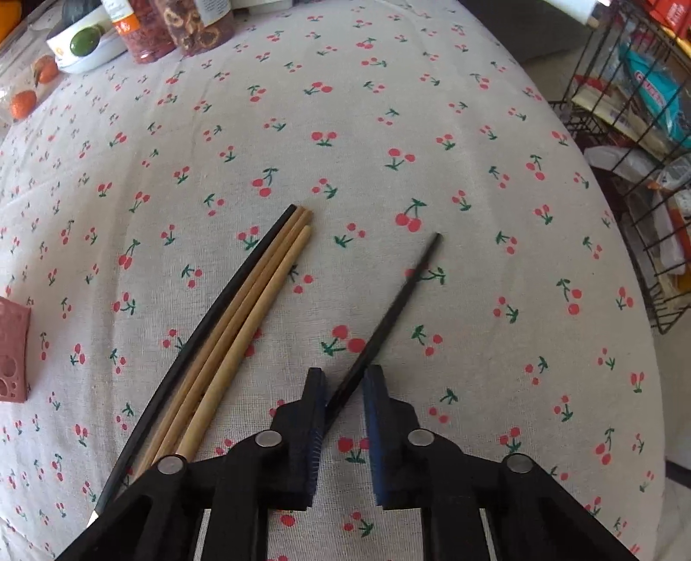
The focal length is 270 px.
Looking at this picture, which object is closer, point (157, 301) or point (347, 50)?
point (157, 301)

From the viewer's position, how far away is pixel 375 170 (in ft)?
0.505

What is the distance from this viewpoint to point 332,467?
0.380 ft

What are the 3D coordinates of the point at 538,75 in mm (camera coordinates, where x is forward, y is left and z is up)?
(563, -487, 545)

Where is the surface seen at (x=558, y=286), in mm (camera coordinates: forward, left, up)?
(131, -103, 2)

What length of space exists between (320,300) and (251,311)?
0.030 metres

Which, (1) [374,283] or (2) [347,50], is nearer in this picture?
(1) [374,283]

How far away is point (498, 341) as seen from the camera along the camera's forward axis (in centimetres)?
12.7

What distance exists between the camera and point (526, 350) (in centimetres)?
12.4

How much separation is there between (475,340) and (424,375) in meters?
0.027

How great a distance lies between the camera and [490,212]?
145 millimetres

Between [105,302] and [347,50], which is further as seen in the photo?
[347,50]

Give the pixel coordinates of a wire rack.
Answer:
[639,130]

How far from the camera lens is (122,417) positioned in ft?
0.402

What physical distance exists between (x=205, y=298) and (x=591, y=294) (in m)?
0.190

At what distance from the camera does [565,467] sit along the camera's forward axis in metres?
0.105

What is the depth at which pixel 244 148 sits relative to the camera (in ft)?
0.531

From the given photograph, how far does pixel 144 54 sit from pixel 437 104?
0.877 ft
